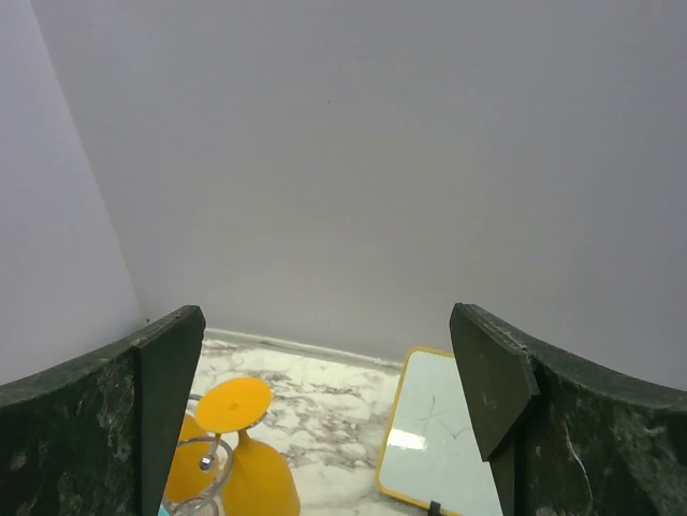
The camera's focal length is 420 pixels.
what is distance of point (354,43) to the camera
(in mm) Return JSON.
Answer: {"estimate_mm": 620}
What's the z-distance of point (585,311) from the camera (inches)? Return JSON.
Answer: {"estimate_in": 26.8}
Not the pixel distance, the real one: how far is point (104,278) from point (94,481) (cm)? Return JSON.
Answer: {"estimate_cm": 101.3}
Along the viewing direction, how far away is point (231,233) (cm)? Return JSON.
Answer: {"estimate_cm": 86.5}
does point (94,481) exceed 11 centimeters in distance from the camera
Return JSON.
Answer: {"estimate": false}
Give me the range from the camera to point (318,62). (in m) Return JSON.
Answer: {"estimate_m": 0.651}
